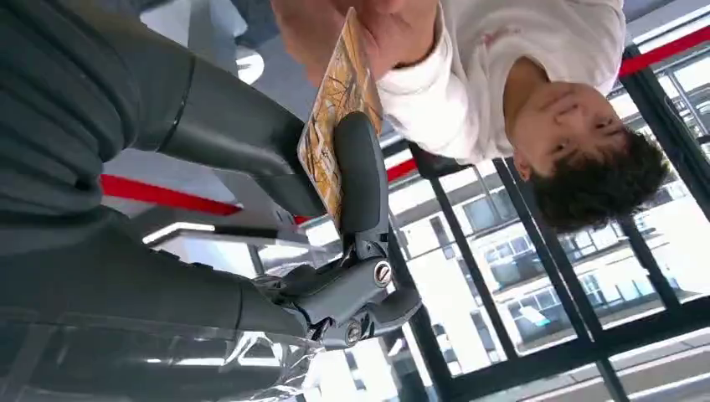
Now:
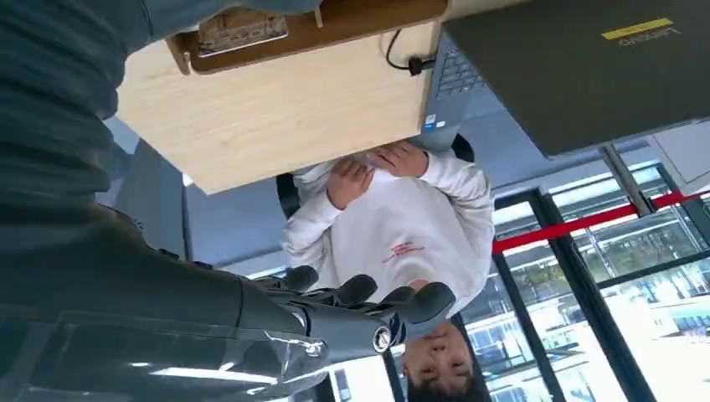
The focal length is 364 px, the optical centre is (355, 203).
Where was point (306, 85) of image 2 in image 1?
out of view
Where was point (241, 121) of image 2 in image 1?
out of view
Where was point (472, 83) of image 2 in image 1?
out of view
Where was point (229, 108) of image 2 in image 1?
out of view
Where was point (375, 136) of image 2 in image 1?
out of view
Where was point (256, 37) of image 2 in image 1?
out of view
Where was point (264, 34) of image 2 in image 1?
out of view
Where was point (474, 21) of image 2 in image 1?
out of view
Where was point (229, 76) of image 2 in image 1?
out of view
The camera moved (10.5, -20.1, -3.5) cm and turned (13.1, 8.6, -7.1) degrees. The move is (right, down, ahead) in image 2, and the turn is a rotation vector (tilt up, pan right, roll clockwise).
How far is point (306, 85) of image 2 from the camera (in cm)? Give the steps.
In image 1: out of view, so can't triangulate
Estimated depth ≈ 51.3 cm
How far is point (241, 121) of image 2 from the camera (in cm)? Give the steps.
In image 1: out of view, so can't triangulate
Estimated depth ≈ 54.9 cm
